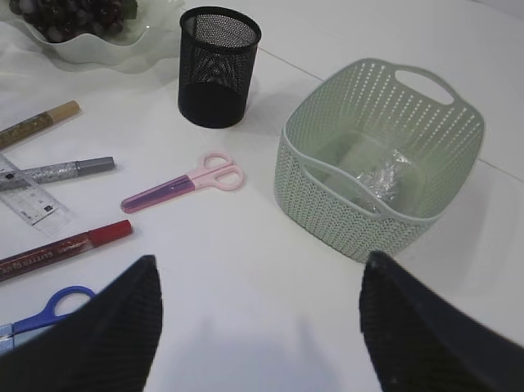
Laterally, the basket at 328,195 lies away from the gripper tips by six centimetres right.
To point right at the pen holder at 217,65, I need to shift four centimetres left and one centimetre up.
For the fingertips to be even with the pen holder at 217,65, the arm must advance thirty-one centimetres.
